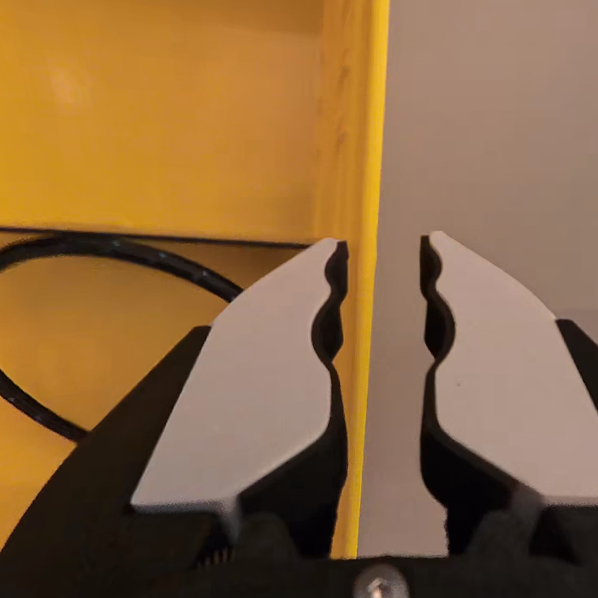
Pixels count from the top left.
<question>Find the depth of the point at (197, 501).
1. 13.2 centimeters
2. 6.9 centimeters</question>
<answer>2.</answer>
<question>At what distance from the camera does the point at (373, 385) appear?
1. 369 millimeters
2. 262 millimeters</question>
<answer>2.</answer>
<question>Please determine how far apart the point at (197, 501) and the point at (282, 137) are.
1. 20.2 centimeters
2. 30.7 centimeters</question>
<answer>1.</answer>
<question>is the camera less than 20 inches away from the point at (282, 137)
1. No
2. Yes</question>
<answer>2.</answer>
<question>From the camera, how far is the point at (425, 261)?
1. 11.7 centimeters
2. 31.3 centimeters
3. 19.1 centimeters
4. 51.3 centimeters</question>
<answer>1.</answer>
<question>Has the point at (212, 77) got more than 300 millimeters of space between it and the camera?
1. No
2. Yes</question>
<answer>1.</answer>
